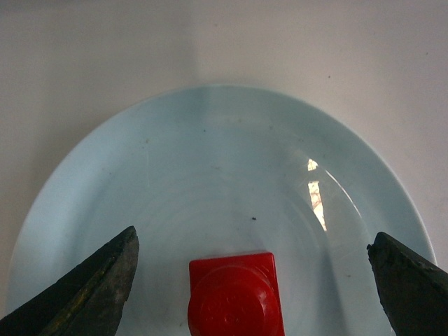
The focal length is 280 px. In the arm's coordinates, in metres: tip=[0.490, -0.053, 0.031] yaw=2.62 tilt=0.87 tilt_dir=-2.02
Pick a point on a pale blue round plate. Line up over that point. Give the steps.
Pale blue round plate: at (210, 161)
Where the gripper would land: (254, 245)
Error right in the image ≈ -0.022 m
Error up in the image ≈ 0.042 m
Image right, in the arm's axes = (cos(yaw), sin(yaw)) = (cos(2.62), sin(2.62)) = (-0.867, 0.498)
Image up, in the arm's axes = (-sin(yaw), cos(yaw)) = (-0.498, -0.867)
Move = error right × image right + error up × image up = -0.022 × (-0.867, 0.498) + 0.042 × (-0.498, -0.867) = (-0.002, -0.047) m
New position = tip + move = (0.490, -0.053) + (-0.002, -0.047) = (0.488, -0.100) m
Distance to move = √((-0.002)² + (-0.047)²) = 0.047 m
Lined up before moving (within 0.02 m)? 0.047 ≥ 0.02, so no
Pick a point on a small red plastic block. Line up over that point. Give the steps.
Small red plastic block: at (236, 295)
Where the gripper would land: (254, 245)
Error right in the image ≈ -0.005 m
Error up in the image ≈ -0.019 m
Image right, in the arm's axes = (cos(yaw), sin(yaw)) = (cos(2.62), sin(2.62)) = (-0.867, 0.498)
Image up, in the arm's axes = (-sin(yaw), cos(yaw)) = (-0.498, -0.867)
Move = error right × image right + error up × image up = -0.005 × (-0.867, 0.498) + (-0.019) × (-0.498, -0.867) = (0.014, 0.014) m
New position = tip + move = (0.490, -0.053) + (0.014, 0.014) = (0.504, -0.039) m
Distance to move = √(0.014² + 0.014²) = 0.01980 m
Lined up before moving (within 0.02 m)? 0.01980 < 0.02, so yes
